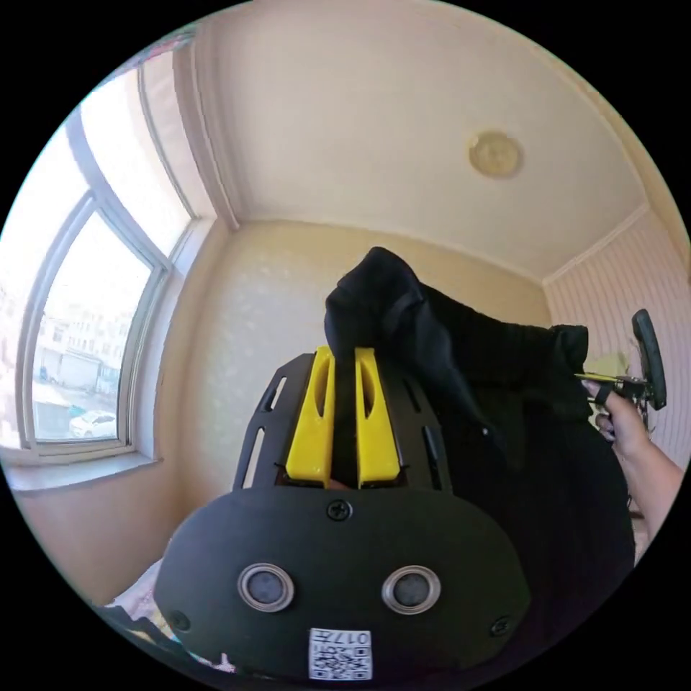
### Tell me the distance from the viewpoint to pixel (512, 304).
roughly 1.9 m

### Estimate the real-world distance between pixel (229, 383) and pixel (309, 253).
roughly 1.3 m

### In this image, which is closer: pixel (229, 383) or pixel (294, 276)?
pixel (229, 383)

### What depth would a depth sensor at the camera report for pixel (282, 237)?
roughly 1.7 m

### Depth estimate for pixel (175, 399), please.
roughly 1.3 m

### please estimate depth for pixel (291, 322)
roughly 1.6 m

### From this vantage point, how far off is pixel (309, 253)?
roughly 1.7 m

